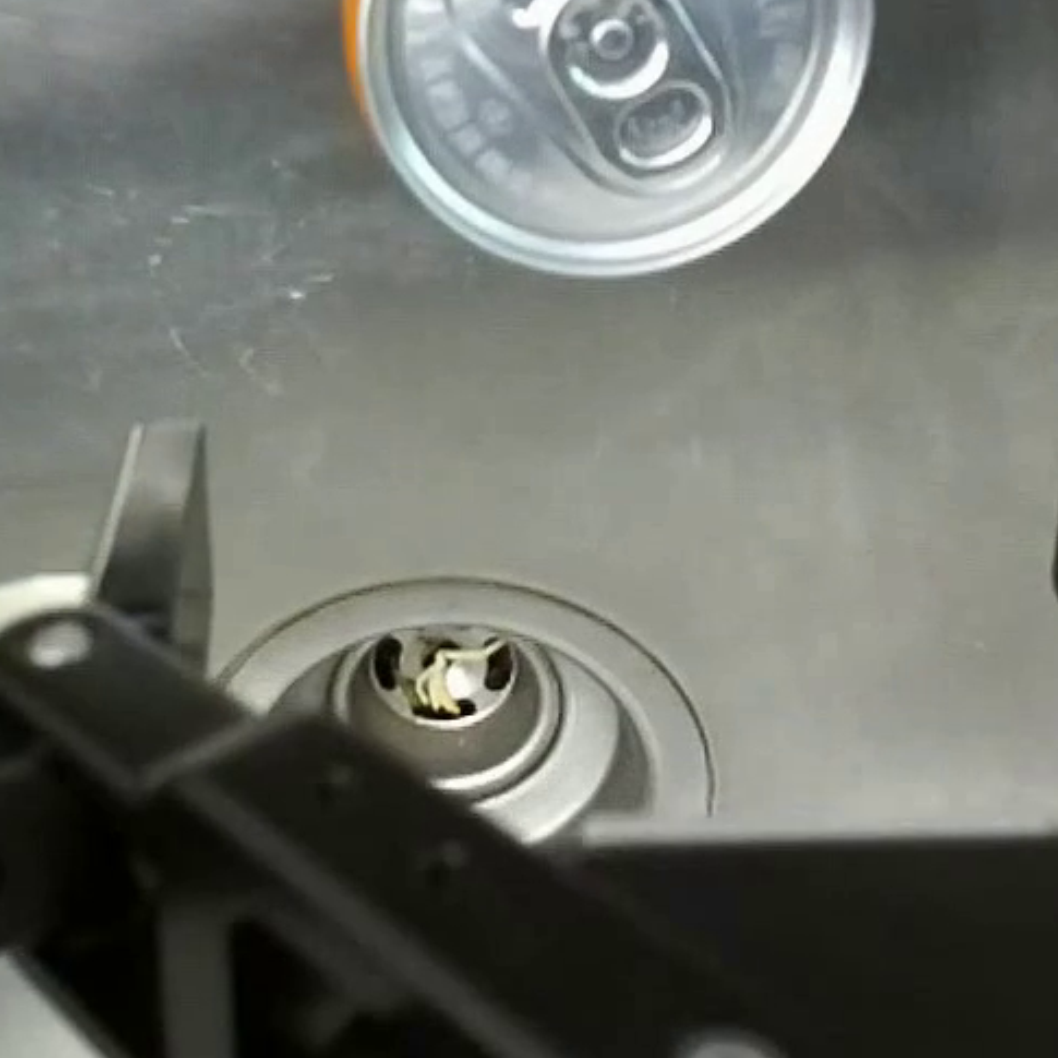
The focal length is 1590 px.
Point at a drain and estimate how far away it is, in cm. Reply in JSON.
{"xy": [470, 668], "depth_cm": 36.4}
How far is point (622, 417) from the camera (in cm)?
30.6
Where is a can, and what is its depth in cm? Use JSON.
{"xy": [607, 9], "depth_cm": 16.6}
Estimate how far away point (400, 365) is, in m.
0.30
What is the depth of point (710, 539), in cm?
31.7
